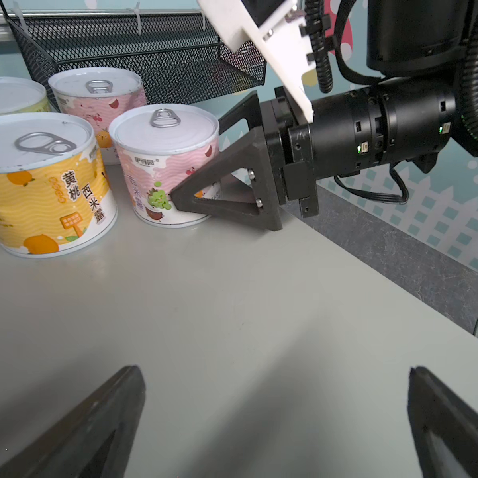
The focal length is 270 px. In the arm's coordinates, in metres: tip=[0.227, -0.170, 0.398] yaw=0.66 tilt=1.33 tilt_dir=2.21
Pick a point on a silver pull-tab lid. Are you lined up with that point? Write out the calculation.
Silver pull-tab lid: at (57, 146)
Where the gripper would land if it went straight down: (264, 425)
Gap right in the picture ~ -0.132 m
Gap up in the picture ~ 0.117 m
Picture right, in the arm's axes = (cos(yaw), sin(yaw)) = (cos(0.66), sin(0.66)) = (0.790, 0.613)
Picture up, in the arm's axes = (-sin(yaw), cos(yaw)) = (-0.613, 0.790)
Move = gap right * picture right + gap up * picture up = -0.132 * (0.790, 0.613) + 0.117 * (-0.613, 0.790) = (-0.176, 0.012) m
Target = tip + move = (0.227, -0.170) + (-0.176, 0.012) = (0.051, -0.158) m
Length of the move = sqrt((-0.176)**2 + 0.012**2) = 0.176 m
Lined up (within 0.02 m)? 0.176 >= 0.02, so no
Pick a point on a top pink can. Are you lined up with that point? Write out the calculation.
Top pink can: at (96, 92)
Where the gripper would land if it went straight down: (264, 425)
Gap right in the picture ~ -0.152 m
Gap up in the picture ~ 0.212 m
Picture right, in the arm's axes = (cos(yaw), sin(yaw)) = (cos(0.66), sin(0.66)) = (0.790, 0.613)
Picture up, in the arm's axes = (-sin(yaw), cos(yaw)) = (-0.613, 0.790)
Move = gap right * picture right + gap up * picture up = -0.152 * (0.790, 0.613) + 0.212 * (-0.613, 0.790) = (-0.250, 0.074) m
Target = tip + move = (0.227, -0.170) + (-0.250, 0.074) = (-0.023, -0.096) m
Length of the move = sqrt((-0.250)**2 + 0.074**2) = 0.261 m
Lined up (within 0.02 m)? 0.261 >= 0.02, so no
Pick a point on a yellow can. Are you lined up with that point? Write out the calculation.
Yellow can: at (25, 161)
Where the gripper would land if it went straight down: (264, 425)
Gap right in the picture ~ -0.138 m
Gap up in the picture ~ 0.099 m
Picture right, in the arm's axes = (cos(yaw), sin(yaw)) = (cos(0.66), sin(0.66)) = (0.790, 0.613)
Picture up, in the arm's axes = (-sin(yaw), cos(yaw)) = (-0.613, 0.790)
Move = gap right * picture right + gap up * picture up = -0.138 * (0.790, 0.613) + 0.099 * (-0.613, 0.790) = (-0.170, -0.006) m
Target = tip + move = (0.227, -0.170) + (-0.170, -0.006) = (0.057, -0.176) m
Length of the move = sqrt((-0.170)**2 + (-0.006)**2) = 0.170 m
Lined up (within 0.02 m)? 0.170 >= 0.02, so no
